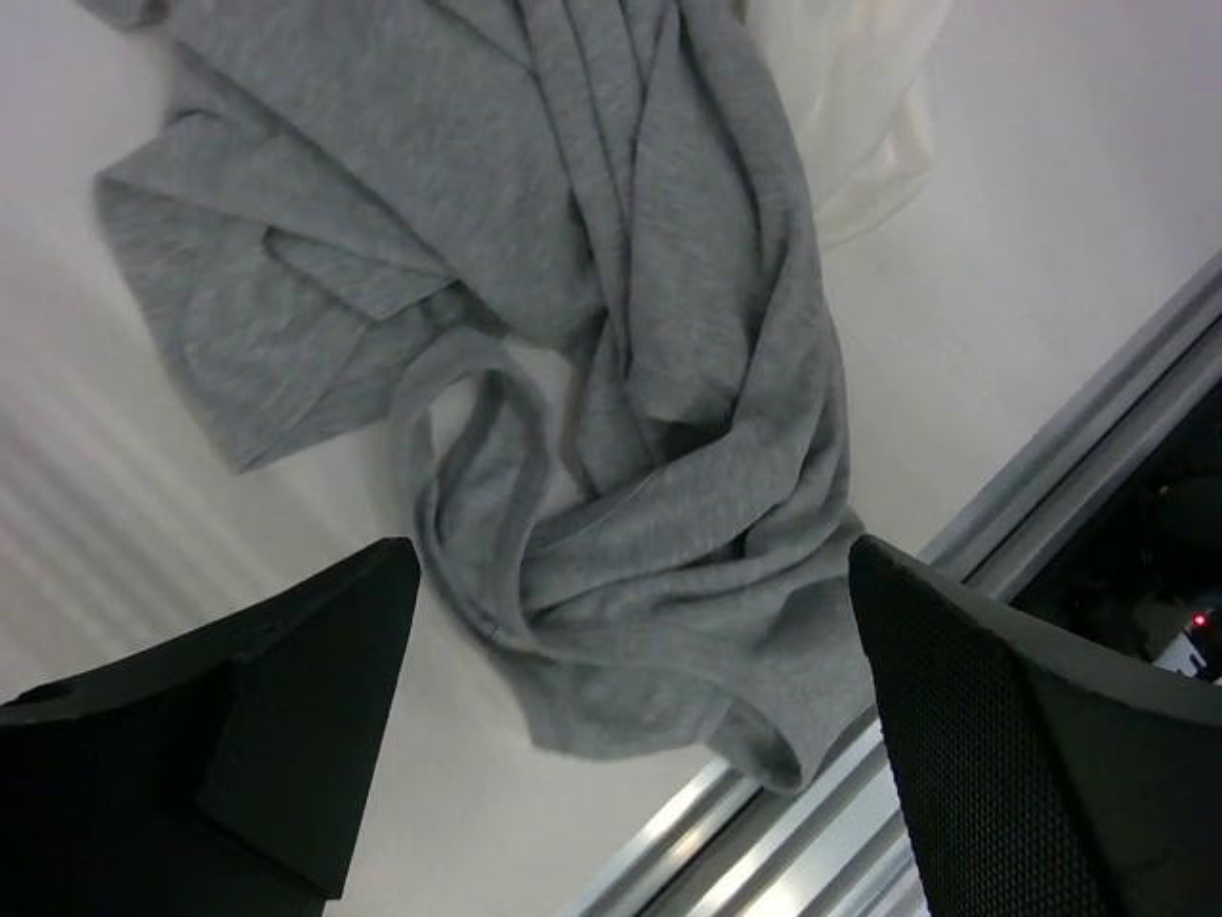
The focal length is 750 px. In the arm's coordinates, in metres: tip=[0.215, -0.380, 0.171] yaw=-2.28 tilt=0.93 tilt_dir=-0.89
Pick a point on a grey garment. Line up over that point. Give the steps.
Grey garment: pixel (379, 186)
Going straight down, the gripper lands at: (542, 524)
Offset right in the image ≈ -0.058 m
Offset up in the image ≈ 0.114 m
Image right, in the arm's axes = (cos(yaw), sin(yaw)) = (cos(-2.28), sin(-2.28)) = (-0.651, -0.759)
Image up, in the arm's axes = (-sin(yaw), cos(yaw)) = (0.759, -0.651)
Move = offset right × image right + offset up × image up = -0.058 × (-0.651, -0.759) + 0.114 × (0.759, -0.651) = (0.124, -0.030) m
Target = tip + move = (0.215, -0.380) + (0.124, -0.030) = (0.339, -0.410) m
Length of the move = √(0.124² + (-0.030)²) = 0.128 m
Already lined up (within 0.02 m)? 0.128 ≥ 0.02, so no
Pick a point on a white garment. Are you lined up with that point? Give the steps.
White garment: pixel (846, 58)
Going straight down, the gripper lands at: (542, 524)
Offset right in the image ≈ 0.105 m
Offset up in the image ≈ 0.169 m
Image right, in the arm's axes = (cos(yaw), sin(yaw)) = (cos(-2.28), sin(-2.28)) = (-0.651, -0.759)
Image up, in the arm's axes = (-sin(yaw), cos(yaw)) = (0.759, -0.651)
Move = offset right × image right + offset up × image up = 0.105 × (-0.651, -0.759) + 0.169 × (0.759, -0.651) = (0.060, -0.190) m
Target = tip + move = (0.215, -0.380) + (0.060, -0.190) = (0.275, -0.570) m
Length of the move = √(0.060² + (-0.190)²) = 0.199 m
Lined up (within 0.02 m)? 0.199 ≥ 0.02, so no
